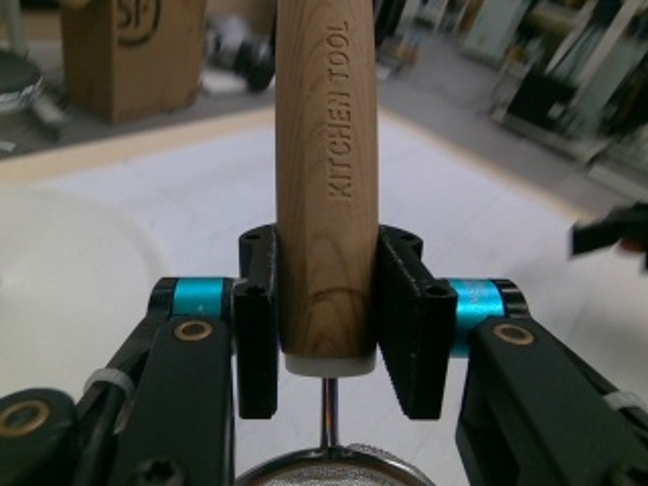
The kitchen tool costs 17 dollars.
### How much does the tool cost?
17 dollars

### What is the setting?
It is a white work surface in a cluttered room with a grey floor.

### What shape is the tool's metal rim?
Round, like a ring

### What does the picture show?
A black robotic gripper holds a kitchen tool by its wooden handle above a white surface.

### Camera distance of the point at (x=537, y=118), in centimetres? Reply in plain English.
The distance between the lens and the point at (x=537, y=118) is 290.9cm.

